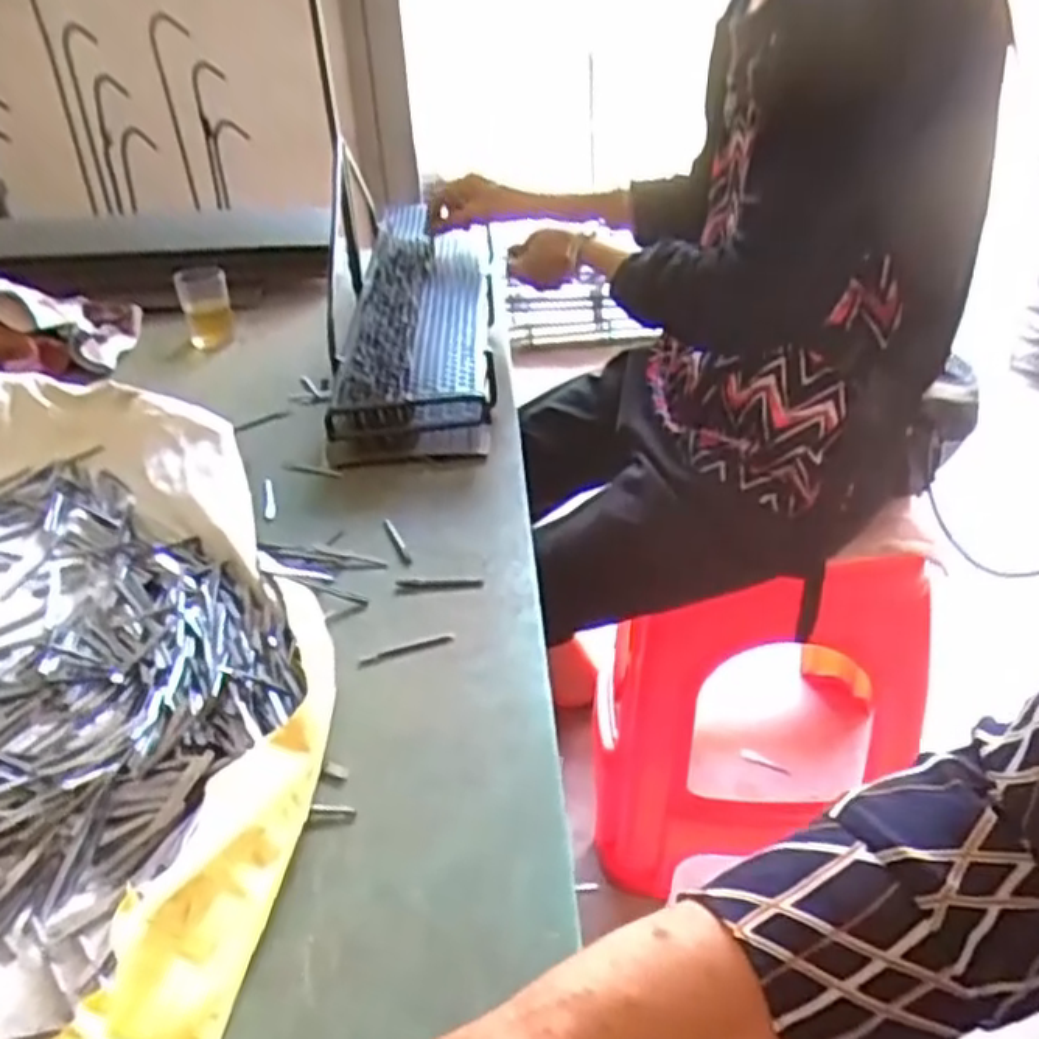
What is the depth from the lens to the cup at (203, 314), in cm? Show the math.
Edge pixels: (195, 266), (213, 351)
Physical span parallel to the image plane ≈ 10.8 cm
Span in pixels = √((213 - 195)² + (351 - 266)²) = 87 px
Focal length ≈ 950 px
Distance = focal length × physical span / span in pixels = 950 × 10.8 / 87 = 117.9 cm
